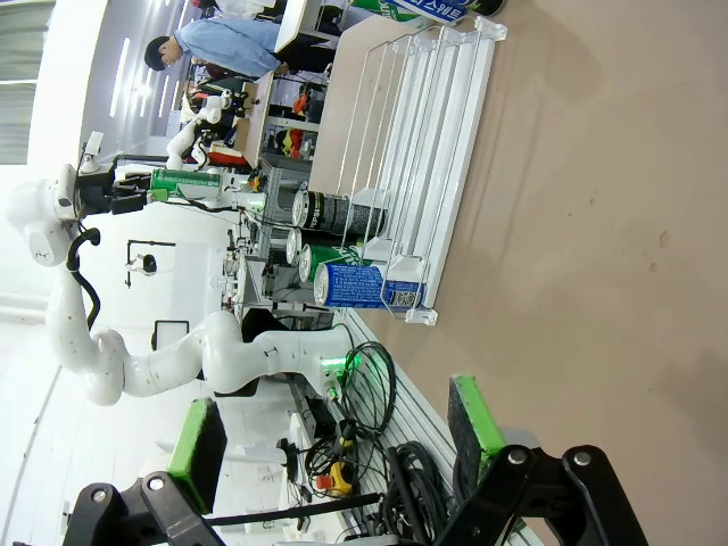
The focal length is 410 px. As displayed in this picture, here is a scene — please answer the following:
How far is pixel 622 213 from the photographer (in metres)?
0.280

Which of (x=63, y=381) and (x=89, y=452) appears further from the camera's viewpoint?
(x=63, y=381)

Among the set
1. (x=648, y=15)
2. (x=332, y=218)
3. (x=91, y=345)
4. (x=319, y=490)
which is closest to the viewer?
(x=648, y=15)

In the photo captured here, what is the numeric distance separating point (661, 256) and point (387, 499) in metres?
0.744

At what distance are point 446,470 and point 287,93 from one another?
450.9cm

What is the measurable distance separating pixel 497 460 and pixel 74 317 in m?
0.931

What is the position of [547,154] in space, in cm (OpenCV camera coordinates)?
(17.4, -12.2, 35.6)

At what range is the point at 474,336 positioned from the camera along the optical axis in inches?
17.43

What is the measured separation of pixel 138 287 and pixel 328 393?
3.401 metres

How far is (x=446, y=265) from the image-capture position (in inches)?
19.85

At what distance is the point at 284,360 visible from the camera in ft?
3.371

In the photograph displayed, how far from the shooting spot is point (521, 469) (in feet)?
0.297

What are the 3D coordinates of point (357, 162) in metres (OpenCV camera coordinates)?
(-0.015, -0.236, 0.796)

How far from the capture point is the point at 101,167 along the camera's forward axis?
24.56 inches

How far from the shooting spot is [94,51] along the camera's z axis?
9.558ft

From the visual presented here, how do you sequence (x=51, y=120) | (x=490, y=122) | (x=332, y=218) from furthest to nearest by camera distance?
(x=51, y=120)
(x=332, y=218)
(x=490, y=122)

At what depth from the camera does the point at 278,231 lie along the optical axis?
294.8 centimetres

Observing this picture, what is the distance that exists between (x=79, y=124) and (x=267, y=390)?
3.223 metres

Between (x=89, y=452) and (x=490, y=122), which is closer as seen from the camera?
(x=490, y=122)

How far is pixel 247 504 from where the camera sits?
2.402m

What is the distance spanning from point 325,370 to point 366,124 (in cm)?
62.6

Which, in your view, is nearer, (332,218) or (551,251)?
(551,251)

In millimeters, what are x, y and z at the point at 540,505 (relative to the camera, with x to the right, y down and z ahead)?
(46, 59, 90)
